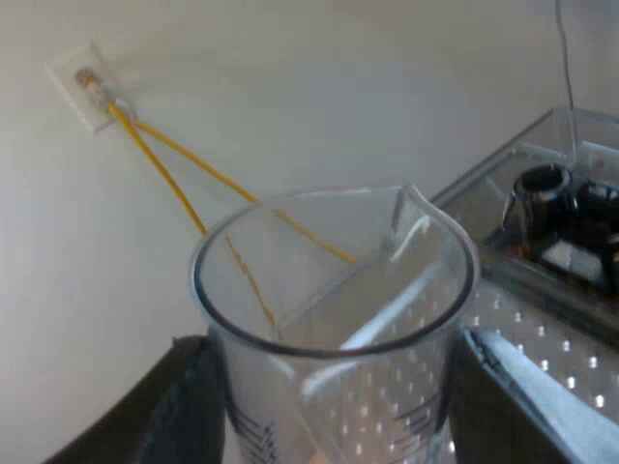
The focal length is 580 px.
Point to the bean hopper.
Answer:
[571, 163]

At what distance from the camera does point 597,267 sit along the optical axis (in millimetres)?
324

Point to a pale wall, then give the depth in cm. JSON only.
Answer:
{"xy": [320, 87], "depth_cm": 110.4}

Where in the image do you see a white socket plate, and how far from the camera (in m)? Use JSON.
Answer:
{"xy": [89, 86], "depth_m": 0.887}

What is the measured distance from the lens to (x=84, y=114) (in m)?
0.903

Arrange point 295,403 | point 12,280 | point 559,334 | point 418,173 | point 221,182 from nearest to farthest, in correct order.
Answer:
point 295,403
point 559,334
point 12,280
point 221,182
point 418,173

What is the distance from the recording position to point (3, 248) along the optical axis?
90.5cm

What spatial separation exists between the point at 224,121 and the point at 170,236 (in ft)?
0.734

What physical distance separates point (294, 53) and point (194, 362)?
1025 mm

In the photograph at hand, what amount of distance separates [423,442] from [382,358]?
2.5 centimetres

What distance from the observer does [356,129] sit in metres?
1.171

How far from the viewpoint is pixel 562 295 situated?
333mm

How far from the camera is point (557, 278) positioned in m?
0.337

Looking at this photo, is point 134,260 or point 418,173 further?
point 418,173

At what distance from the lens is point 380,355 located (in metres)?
0.092

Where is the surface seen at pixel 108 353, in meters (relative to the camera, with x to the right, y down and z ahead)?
(-0.368, 0.188, 1.042)

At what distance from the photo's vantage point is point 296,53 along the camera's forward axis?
1.061 metres

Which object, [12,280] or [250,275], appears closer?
[250,275]

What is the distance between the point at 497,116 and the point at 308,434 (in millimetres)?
1359

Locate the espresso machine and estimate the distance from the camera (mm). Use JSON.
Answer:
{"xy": [527, 333], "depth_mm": 349}

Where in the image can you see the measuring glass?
(338, 319)

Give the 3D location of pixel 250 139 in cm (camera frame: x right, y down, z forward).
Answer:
(-12.2, -19.4, 106.2)
